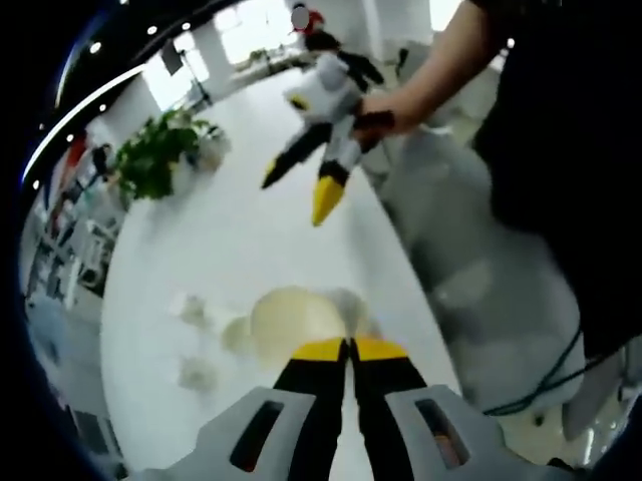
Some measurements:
true distance pixel (214,385) to pixel (231,312): 165 mm
range pixel (350,262) to pixel (461,367): 245 mm
nearer to lens (pixel (264,72) / pixel (191,352)): pixel (191,352)
pixel (231,312) camera range: 279 mm
pixel (461,367) or pixel (350,262) in front: pixel (461,367)
